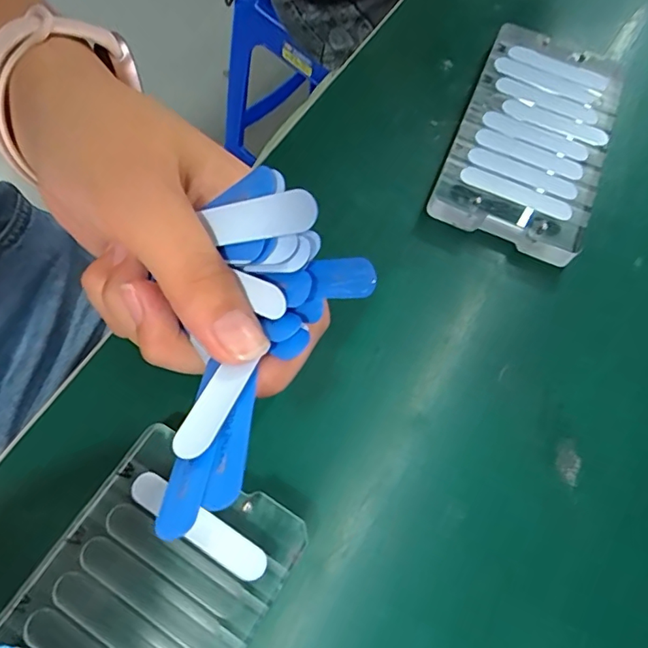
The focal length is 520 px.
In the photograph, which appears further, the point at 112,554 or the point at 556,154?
the point at 556,154

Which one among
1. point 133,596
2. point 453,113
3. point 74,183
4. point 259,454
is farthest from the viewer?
point 453,113

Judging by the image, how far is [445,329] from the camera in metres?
0.213

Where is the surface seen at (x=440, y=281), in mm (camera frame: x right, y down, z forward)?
(50, -18, 221)

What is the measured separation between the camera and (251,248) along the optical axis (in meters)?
0.135

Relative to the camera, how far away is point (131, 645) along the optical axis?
155mm

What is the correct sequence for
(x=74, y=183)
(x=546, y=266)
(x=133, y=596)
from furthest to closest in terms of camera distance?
(x=546, y=266) > (x=133, y=596) > (x=74, y=183)

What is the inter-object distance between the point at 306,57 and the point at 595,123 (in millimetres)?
543

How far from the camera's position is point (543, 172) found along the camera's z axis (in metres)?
0.235

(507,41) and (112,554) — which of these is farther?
(507,41)

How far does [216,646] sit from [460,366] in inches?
5.09

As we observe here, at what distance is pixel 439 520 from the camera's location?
7.33 inches

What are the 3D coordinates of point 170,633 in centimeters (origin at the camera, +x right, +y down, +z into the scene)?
(-4.7, 9.4, 15.7)

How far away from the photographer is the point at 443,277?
0.730 ft

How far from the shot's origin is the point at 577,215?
226 millimetres

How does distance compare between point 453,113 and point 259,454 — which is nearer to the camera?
point 259,454

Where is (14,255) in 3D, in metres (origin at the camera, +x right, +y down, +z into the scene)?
(-0.199, -0.044, 0.332)

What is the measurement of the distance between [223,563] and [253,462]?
0.035 m

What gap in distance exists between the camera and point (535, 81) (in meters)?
0.256

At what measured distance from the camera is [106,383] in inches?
7.59

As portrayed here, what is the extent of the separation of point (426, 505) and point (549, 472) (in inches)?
1.95

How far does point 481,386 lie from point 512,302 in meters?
0.041

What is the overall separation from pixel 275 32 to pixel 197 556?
0.736 metres
